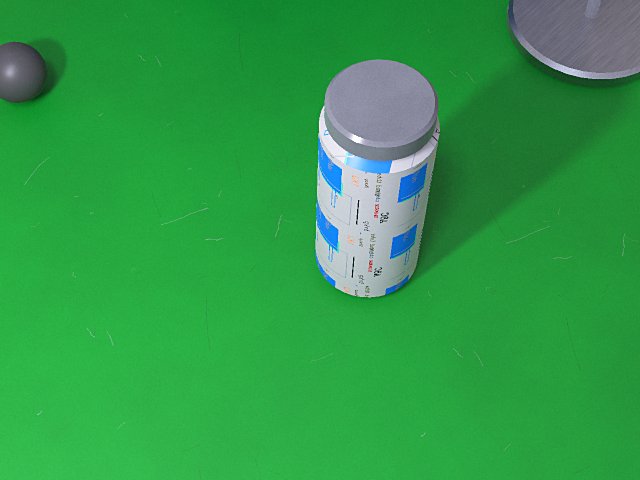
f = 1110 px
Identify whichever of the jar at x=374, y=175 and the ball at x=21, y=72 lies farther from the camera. ball
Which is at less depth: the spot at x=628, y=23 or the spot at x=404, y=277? spot at x=404, y=277
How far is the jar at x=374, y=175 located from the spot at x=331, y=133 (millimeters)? 30
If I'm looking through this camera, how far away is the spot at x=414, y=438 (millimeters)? 619
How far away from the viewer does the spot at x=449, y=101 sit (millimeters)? 751
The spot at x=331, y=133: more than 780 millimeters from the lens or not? no
